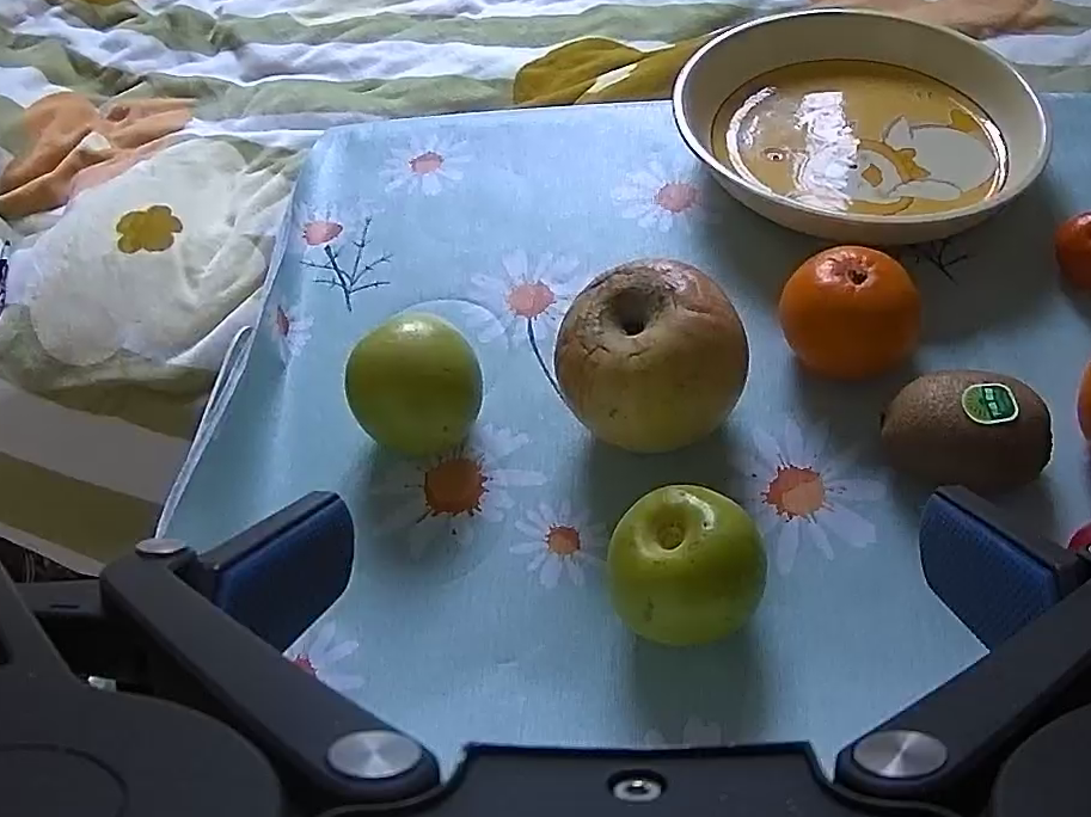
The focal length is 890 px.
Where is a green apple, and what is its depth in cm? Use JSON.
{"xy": [687, 554], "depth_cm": 26.3}
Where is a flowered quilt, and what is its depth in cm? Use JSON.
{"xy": [97, 80], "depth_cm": 96.5}
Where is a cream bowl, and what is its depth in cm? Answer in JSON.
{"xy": [760, 48], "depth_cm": 50.9}
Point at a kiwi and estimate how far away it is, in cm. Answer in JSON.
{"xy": [973, 430], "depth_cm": 30.1}
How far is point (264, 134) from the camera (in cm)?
86.9
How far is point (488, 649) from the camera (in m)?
0.291
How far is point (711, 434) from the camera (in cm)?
35.0
